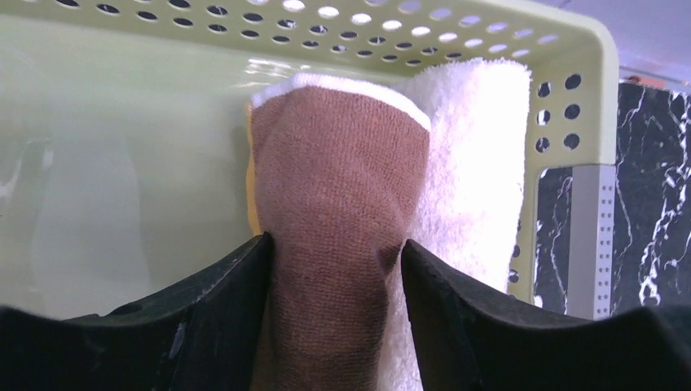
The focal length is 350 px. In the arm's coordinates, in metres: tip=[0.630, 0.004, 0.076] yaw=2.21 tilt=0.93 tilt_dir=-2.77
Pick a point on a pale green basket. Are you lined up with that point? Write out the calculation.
Pale green basket: pixel (113, 79)
Going straight down, the gripper lands at: (334, 243)
Gap right in the image ≈ -0.094 m
Gap up in the image ≈ 0.076 m
Image right, in the arm's axes = (cos(yaw), sin(yaw)) = (cos(2.21), sin(2.21)) = (-0.597, 0.803)
Image up, in the arm's axes = (-sin(yaw), cos(yaw)) = (-0.803, -0.597)
Move = gap right × image right + gap up × image up = -0.094 × (-0.597, 0.803) + 0.076 × (-0.803, -0.597) = (-0.005, -0.121) m
Target = tip + move = (0.630, 0.004) + (-0.005, -0.121) = (0.625, -0.117) m
Distance to move = √((-0.005)² + (-0.121)²) = 0.121 m
Lined up (within 0.02 m)? 0.121 ≥ 0.02, so no
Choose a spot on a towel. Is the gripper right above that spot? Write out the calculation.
Towel: pixel (339, 130)
Going straight down, the gripper lands at: (334, 243)
Gap right in the image ≈ -0.007 m
Gap up in the image ≈ 0.043 m
Image right, in the arm's axes = (cos(yaw), sin(yaw)) = (cos(2.21), sin(2.21)) = (-0.597, 0.803)
Image up, in the arm's axes = (-sin(yaw), cos(yaw)) = (-0.803, -0.597)
Move = gap right × image right + gap up × image up = -0.007 × (-0.597, 0.803) + 0.043 × (-0.803, -0.597) = (-0.030, -0.031) m
Target = tip + move = (0.630, 0.004) + (-0.030, -0.031) = (0.600, -0.027) m
Distance to move = √((-0.030)² + (-0.031)²) = 0.043 m
Lined up (within 0.02 m)? 0.043 ≥ 0.02, so no
